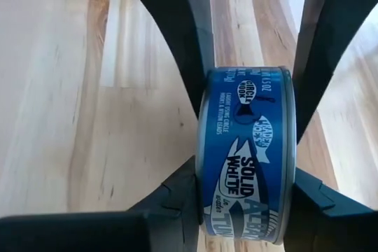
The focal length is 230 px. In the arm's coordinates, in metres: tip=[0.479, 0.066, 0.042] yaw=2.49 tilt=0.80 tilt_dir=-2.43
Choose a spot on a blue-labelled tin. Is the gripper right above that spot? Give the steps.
Blue-labelled tin: pixel (248, 150)
Where the gripper would land: (239, 165)
Gap right in the image: about -0.008 m, ignoring height (the point only appears right of the landing spot because of the viewpoint)
Gap up in the image: about -0.003 m
Image right, in the arm's axes = (cos(yaw), sin(yaw)) = (cos(2.49), sin(2.49)) = (-0.795, 0.606)
Image up, in the arm's axes = (-sin(yaw), cos(yaw)) = (-0.606, -0.795)
Move = gap right * image right + gap up * image up = -0.008 * (-0.795, 0.606) + (-0.003) * (-0.606, -0.795) = (0.008, -0.002) m
New position = tip + move = (0.479, 0.066) + (0.008, -0.002) = (0.487, 0.064) m
Length of the move = sqrt(0.008^2 + (-0.002)^2) = 0.008 m
Lined up (within 0.02 m)? 0.008 < 0.02, so yes
